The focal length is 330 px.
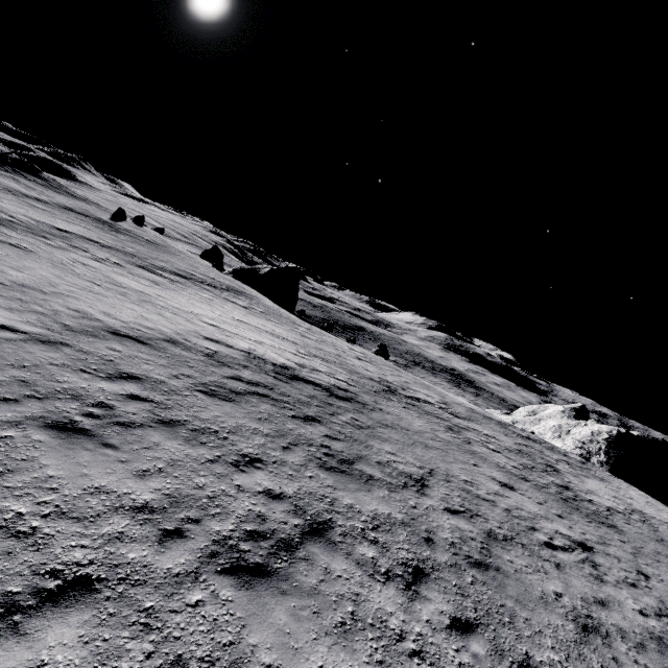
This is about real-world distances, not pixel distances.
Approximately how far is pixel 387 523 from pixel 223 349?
32.5 ft

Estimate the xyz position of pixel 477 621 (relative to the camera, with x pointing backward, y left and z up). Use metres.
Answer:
(-6.19, -2.66, -5.33)

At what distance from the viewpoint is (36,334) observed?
28.9 ft

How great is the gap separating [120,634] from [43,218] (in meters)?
30.7

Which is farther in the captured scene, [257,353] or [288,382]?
[257,353]

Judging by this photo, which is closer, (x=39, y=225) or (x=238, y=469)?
(x=238, y=469)

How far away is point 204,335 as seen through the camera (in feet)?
50.0

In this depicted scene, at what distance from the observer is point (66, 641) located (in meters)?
3.41

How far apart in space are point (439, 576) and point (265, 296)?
41.5 m

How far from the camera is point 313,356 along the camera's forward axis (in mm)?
21281

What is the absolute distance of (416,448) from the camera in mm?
13688

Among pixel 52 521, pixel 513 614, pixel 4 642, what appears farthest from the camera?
pixel 513 614

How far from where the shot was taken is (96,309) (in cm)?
1238

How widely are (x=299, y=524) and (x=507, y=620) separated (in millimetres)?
4530

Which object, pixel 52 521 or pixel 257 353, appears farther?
pixel 257 353

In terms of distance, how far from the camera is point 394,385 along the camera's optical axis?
930 inches

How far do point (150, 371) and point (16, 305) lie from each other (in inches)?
176

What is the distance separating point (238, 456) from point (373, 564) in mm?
3595

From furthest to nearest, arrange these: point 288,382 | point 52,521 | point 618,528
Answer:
point 618,528 > point 288,382 > point 52,521

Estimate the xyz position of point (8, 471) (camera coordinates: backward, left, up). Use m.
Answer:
(-4.87, 4.74, -2.00)

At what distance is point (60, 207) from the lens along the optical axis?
3322cm

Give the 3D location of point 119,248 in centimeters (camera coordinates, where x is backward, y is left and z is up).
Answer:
(-2688, 1726, 684)

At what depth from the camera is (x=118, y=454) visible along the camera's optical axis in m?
6.12
